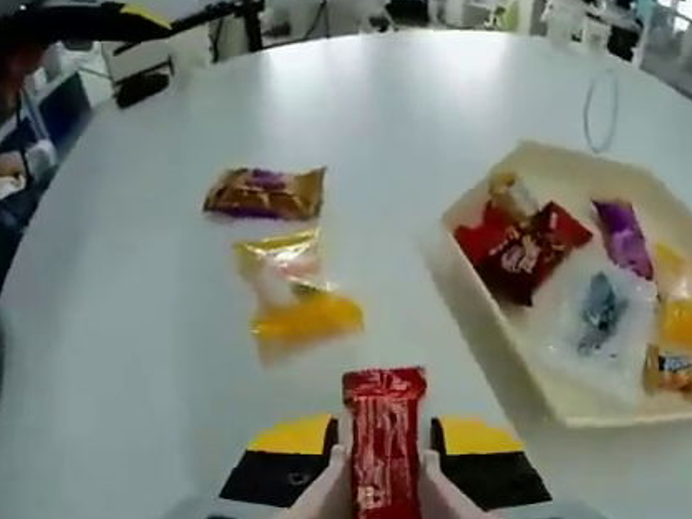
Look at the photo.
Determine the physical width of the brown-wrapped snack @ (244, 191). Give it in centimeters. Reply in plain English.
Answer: The physical width of the brown-wrapped snack @ (244, 191) comes out to 3.2 cm.
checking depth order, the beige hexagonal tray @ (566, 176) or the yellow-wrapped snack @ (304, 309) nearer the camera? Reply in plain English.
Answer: Looking at the beige hexagonal tray @ (566, 176) and the yellow-wrapped snack @ (304, 309), the camera sits closer to the yellow-wrapped snack.
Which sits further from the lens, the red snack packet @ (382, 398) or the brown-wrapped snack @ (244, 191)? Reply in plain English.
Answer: Between the red snack packet @ (382, 398) and the brown-wrapped snack @ (244, 191), the one that lies farther from the camera is the brown-wrapped snack.
